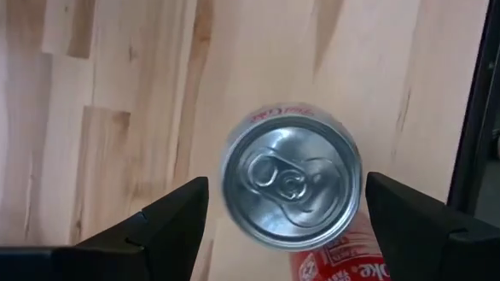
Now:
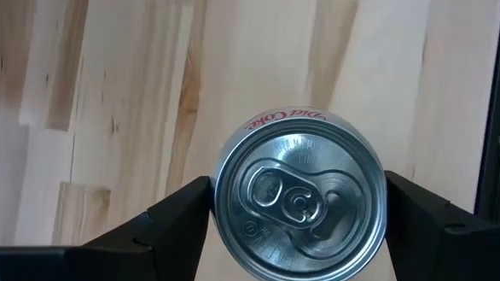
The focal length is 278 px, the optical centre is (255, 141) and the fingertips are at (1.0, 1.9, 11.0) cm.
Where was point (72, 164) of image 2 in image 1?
[93, 89]
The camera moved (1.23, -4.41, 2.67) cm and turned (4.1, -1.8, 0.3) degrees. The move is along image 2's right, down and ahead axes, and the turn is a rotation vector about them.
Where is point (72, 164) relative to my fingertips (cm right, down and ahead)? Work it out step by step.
In image 1: (93, 89)
Lens distortion: small
Corrected for the turn = (93, 89) rotated by (-4.1, 1.8, -0.3) degrees = (106, 111)
Shift in y = 111 − 164 = -53 px
Pixels from centre = 111 − 141 = -30 px
Depth = (focal length × move down − pixels from centre × move ahead) / shift = (278 × (-4.41) − (-30) × 2.67) / (-53) = (-1225.98 − (-80.1)) / (-53) = -1145.88 / (-53) = 21.6 cm
Right of the camera ≈ -14.4 cm
Down from the camera ≈ 1.8 cm
From the fingertips = (right, down, depth) − fingertips = (-14.4, 1.8, 21.6) − (1.0, 1.9, 11.0) = (-15.4, -0.1, 10.6) cm
Between the fingers? no
